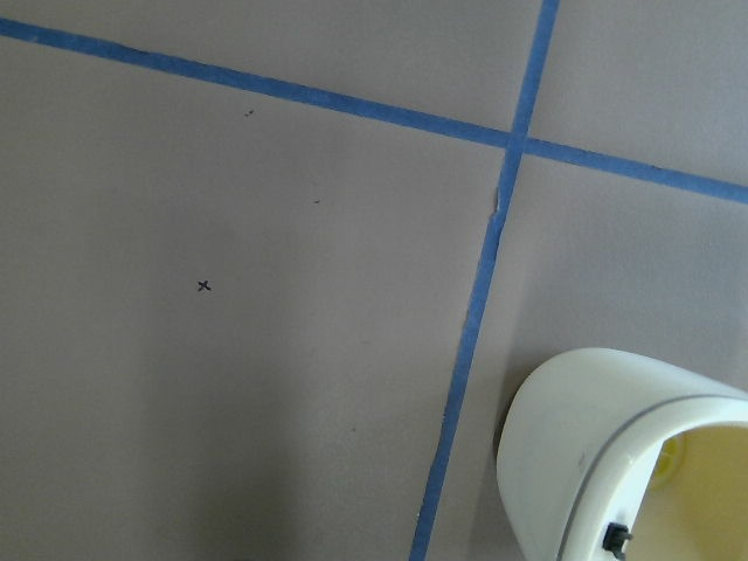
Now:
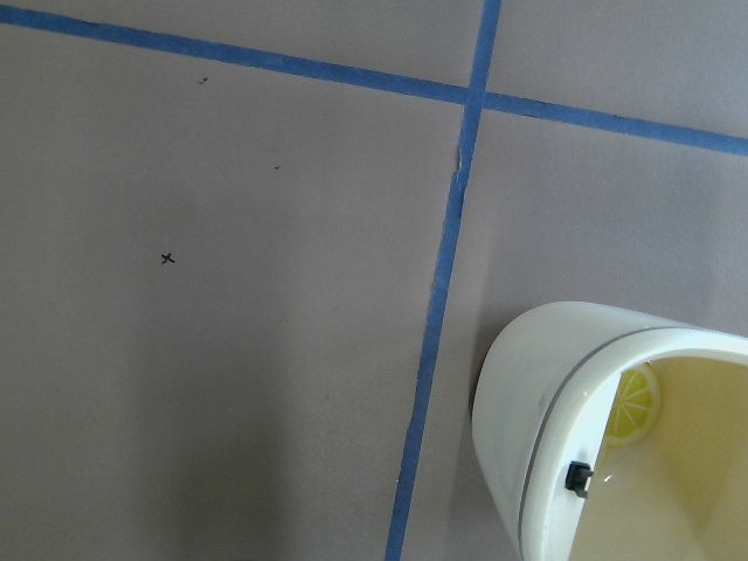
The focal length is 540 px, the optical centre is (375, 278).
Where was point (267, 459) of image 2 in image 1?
[291, 488]
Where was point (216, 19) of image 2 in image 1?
[266, 53]
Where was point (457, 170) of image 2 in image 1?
[495, 212]
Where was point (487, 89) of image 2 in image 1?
[529, 135]
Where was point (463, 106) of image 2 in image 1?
[504, 150]
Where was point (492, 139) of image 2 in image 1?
[531, 184]
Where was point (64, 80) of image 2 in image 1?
[112, 105]
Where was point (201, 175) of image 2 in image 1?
[242, 206]
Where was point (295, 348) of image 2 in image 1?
[325, 380]
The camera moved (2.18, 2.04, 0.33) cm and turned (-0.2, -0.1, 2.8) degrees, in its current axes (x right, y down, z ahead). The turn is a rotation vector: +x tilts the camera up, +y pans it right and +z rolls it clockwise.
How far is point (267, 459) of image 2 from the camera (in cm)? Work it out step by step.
Match in image 1: (291, 488)
Lens distortion: small
With the camera's turn undone = (291, 488) rotated by (0.2, 0.1, -2.8) degrees = (302, 490)
Shift in x = 302 - 267 = 35 px
Pixels from centre = 302 - 375 = -73 px
Depth = (focal length * move right - pixels from centre * move ahead) / shift = (540 * 2.18 - (-73) * 0.33) / 35 = (1177.2 - (-24.09)) / 35 = 1201.29 / 35 = 34.3 cm
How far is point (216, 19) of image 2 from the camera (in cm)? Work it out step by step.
Match in image 1: (266, 53)
Lens distortion: small
With the camera's turn undone = (266, 53) rotated by (0.2, 0.1, -2.8) degrees = (256, 56)
Shift in x = 256 - 216 = 40 px
Pixels from centre = 256 - 375 = -119 px
Depth = (focal length * move right - pixels from centre * move ahead) / shift = (540 * 2.18 - (-119) * 0.33) / 40 = (1177.2 - (-39.27)) / 40 = 1216.47 / 40 = 30.4 cm
